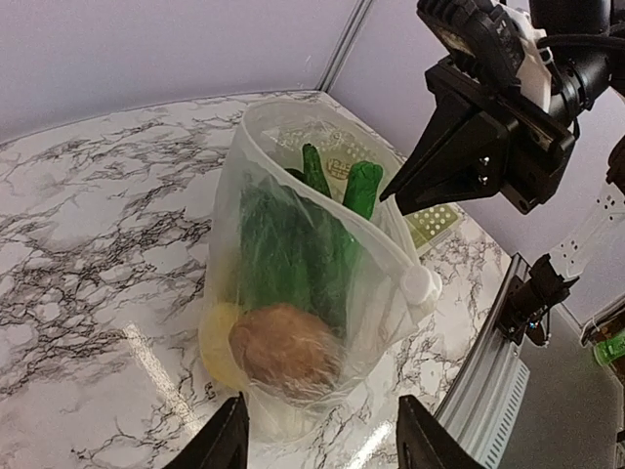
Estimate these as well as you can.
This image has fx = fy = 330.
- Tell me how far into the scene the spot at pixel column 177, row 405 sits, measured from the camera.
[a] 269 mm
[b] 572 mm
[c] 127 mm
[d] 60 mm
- [a]
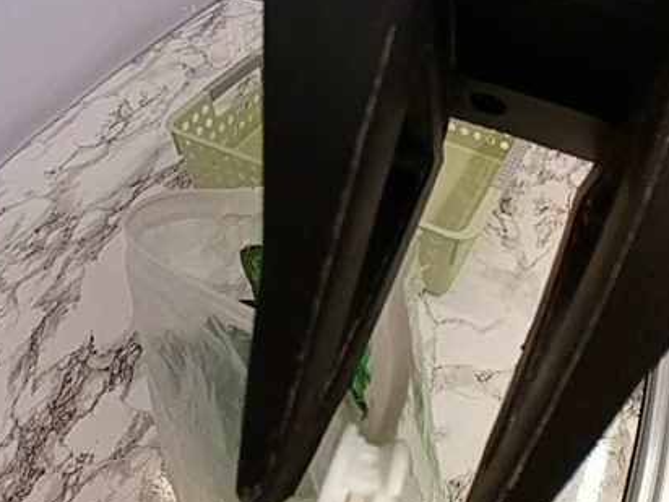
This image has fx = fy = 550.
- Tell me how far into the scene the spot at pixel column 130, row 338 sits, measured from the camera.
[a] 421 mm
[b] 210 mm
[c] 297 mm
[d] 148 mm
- [a]
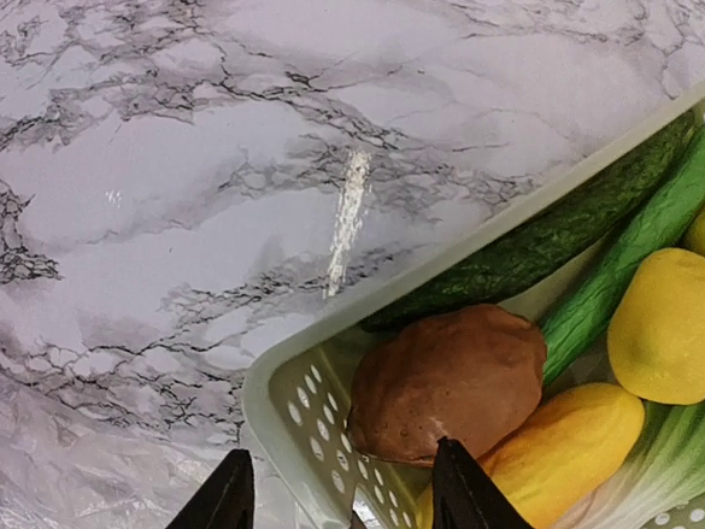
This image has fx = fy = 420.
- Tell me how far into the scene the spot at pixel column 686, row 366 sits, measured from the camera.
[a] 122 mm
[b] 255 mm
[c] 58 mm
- [a]
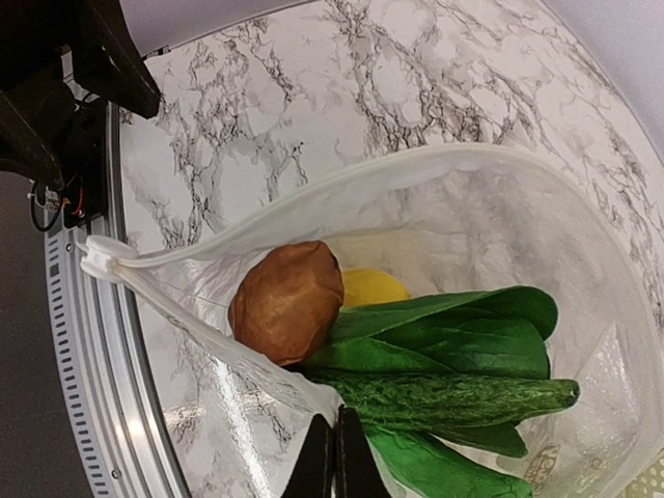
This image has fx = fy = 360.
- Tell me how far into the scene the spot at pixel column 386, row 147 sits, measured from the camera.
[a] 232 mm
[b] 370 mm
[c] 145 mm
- [b]
